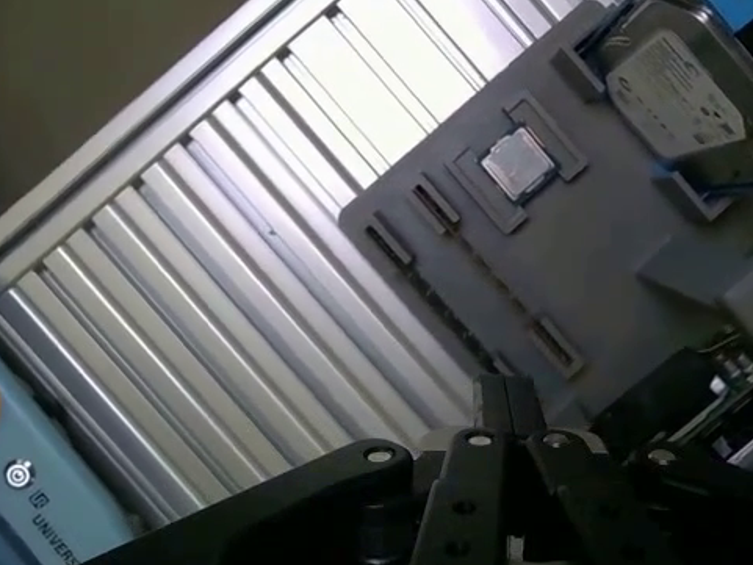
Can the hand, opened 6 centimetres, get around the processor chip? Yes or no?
Yes
